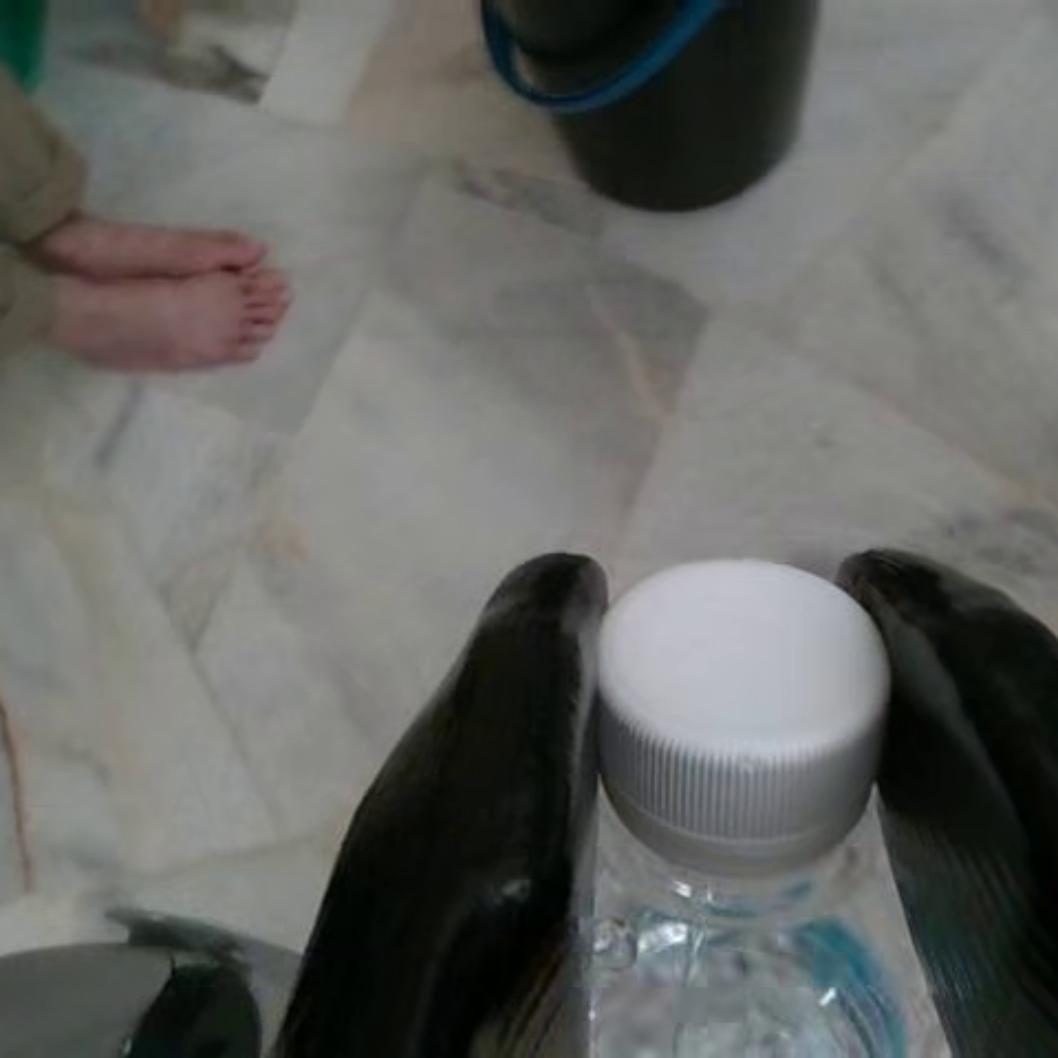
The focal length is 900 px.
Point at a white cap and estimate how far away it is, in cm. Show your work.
Position in the image: (743, 706)
Endpoints: (745, 560), (745, 876)
Size in the image = 876 - 560 = 316 px
Actual size ≈ 3.0 cm
Depth = focal length · actual size / size in the image = 900 · 3.0 / 316 = 8.5 cm
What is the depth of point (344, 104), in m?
0.922
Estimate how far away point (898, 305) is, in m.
0.750
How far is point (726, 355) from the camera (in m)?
0.768
